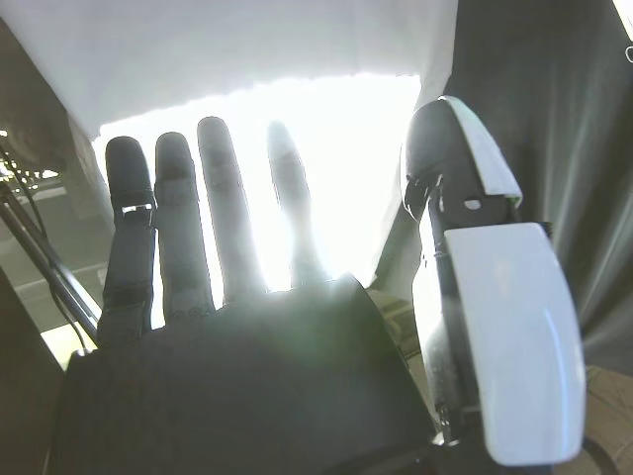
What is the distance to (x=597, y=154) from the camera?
1.589 ft

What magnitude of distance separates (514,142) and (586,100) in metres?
0.117

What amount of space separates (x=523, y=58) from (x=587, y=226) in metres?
0.301

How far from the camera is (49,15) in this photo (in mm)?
227

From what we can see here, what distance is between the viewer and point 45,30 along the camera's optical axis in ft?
0.754

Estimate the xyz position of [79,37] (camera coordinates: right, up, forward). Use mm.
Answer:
(-196, 179, 243)

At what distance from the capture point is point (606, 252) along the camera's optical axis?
0.501 m

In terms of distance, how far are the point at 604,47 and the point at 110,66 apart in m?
0.663

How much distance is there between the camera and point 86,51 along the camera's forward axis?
251 mm

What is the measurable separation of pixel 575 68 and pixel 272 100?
488 mm

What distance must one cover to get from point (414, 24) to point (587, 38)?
0.282 meters

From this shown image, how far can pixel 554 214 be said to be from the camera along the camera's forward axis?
552 millimetres

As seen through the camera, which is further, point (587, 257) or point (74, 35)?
point (587, 257)

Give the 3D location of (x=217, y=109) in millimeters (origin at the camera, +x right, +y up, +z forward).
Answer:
(-110, 158, 337)

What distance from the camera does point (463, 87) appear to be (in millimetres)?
523

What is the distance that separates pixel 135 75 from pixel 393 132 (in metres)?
0.366

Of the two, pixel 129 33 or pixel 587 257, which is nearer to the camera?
pixel 129 33

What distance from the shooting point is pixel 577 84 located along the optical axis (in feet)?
1.561

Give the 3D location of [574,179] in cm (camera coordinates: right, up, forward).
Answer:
(43.8, 12.8, 51.7)

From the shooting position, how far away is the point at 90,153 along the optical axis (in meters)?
0.300
